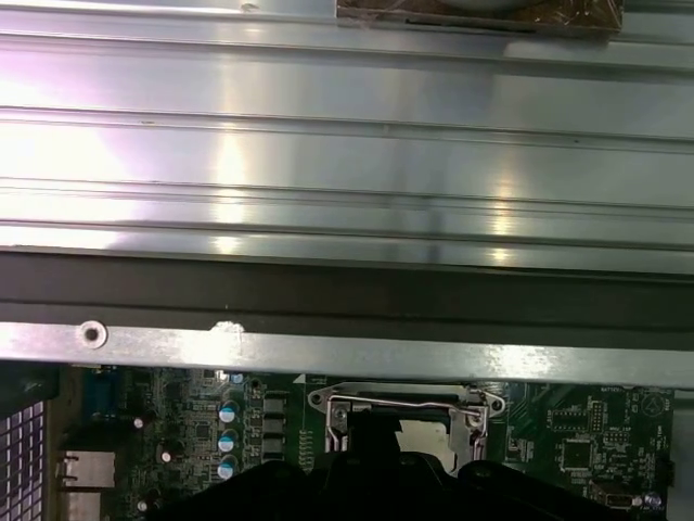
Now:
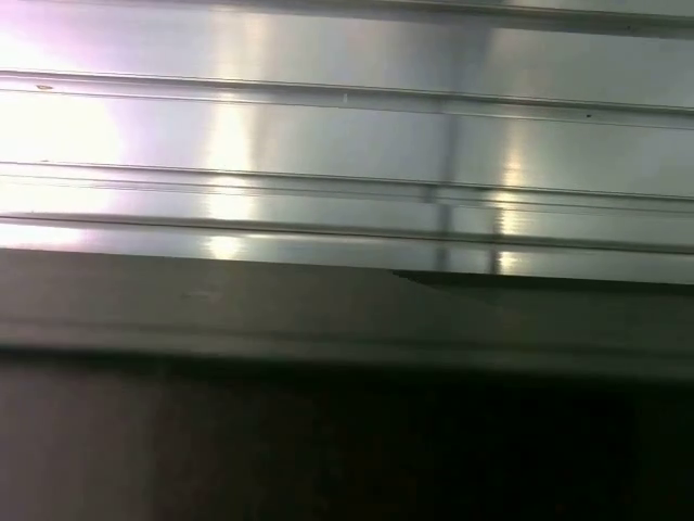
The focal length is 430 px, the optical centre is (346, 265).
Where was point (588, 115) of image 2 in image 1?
[575, 142]
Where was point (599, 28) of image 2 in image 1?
[583, 75]
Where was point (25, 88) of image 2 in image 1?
[136, 125]
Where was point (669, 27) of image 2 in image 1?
[636, 74]
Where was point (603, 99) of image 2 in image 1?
[587, 129]
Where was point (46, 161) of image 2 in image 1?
[151, 181]
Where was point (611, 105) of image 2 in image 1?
[593, 134]
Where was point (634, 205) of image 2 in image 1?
[613, 211]
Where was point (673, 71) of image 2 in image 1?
[640, 107]
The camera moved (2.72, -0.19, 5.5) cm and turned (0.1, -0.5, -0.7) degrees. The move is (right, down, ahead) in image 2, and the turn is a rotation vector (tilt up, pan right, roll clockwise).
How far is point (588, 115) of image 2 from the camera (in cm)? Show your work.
Same point in image 1: (575, 142)
Lens distortion: small
With the camera's turn undone = (575, 142) rotated by (-0.1, 0.5, 0.7) degrees = (581, 145)
Disparity in y = 145 - 115 = 30 px
Pixels from centre = 145 - 265 = -120 px
Depth = (focal length * move down - pixels from centre * move ahead) / disparity = (430 * (-0.19) - (-120) * 5.5) / 30 = (-81.7 - (-660)) / 30 = 578.3 / 30 = 19.3 cm
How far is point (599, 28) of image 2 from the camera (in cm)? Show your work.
Same point in image 1: (583, 75)
Lens distortion: small
With the camera's turn undone = (583, 75) rotated by (-0.1, 0.5, 0.7) degrees = (590, 78)
Disparity in y = 78 - 28 = 50 px
Pixels from centre = 78 - 265 = -187 px
Depth = (focal length * move down - pixels from centre * move ahead) / disparity = (430 * (-0.19) - (-187) * 5.5) / 50 = (-81.7 - (-1028.5)) / 50 = 946.8 / 50 = 18.9 cm
